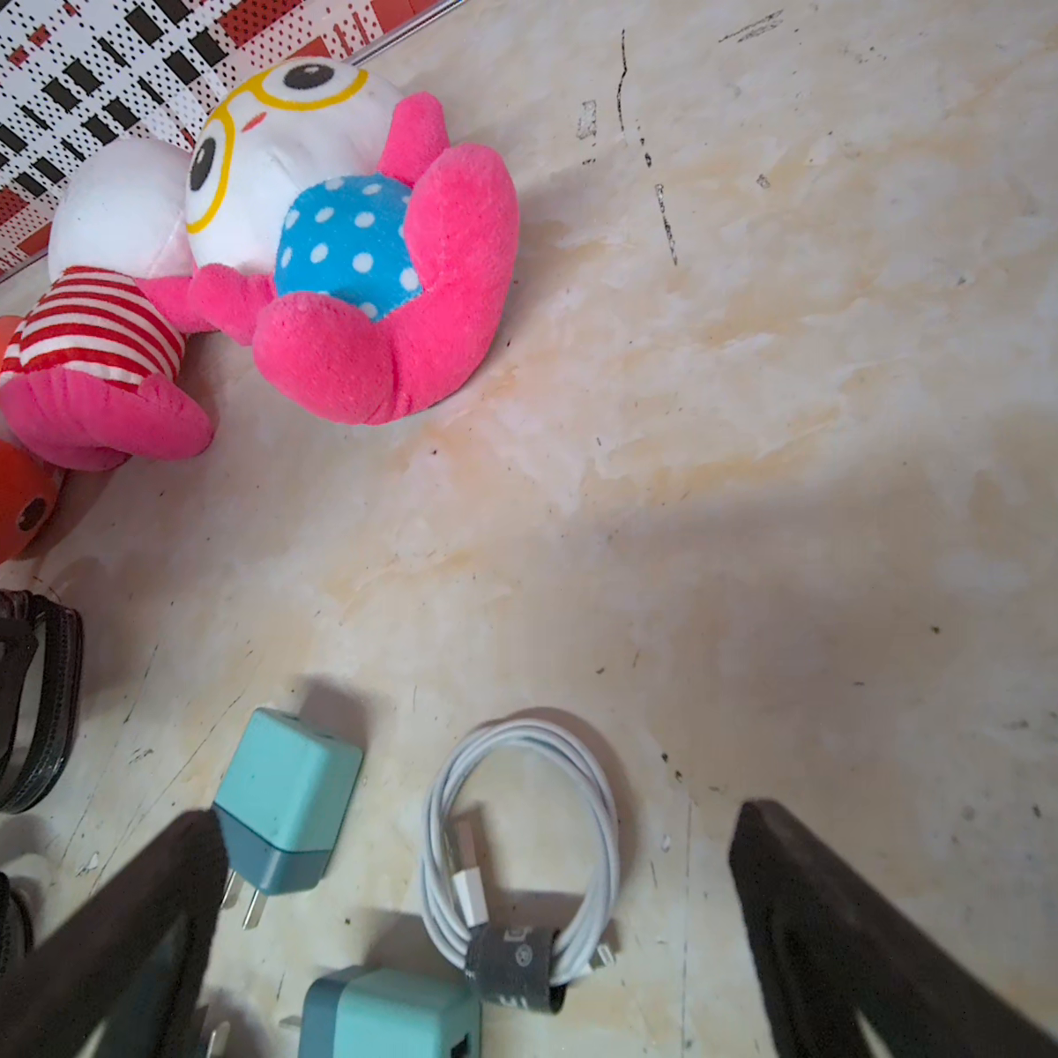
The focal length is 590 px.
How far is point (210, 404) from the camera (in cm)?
35.1
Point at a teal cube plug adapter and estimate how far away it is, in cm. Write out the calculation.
Location: (281, 802)
Endpoints: (214, 801), (334, 846)
Apparent size = √((334 − 214)² + (846 − 801)²) = 128 px
Physical size ≈ 4.5 cm
Depth = focal length × physical size / apparent size = 590 × 4.5 / 128 = 20.7 cm
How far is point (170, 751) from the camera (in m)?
0.268
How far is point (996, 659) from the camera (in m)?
0.147
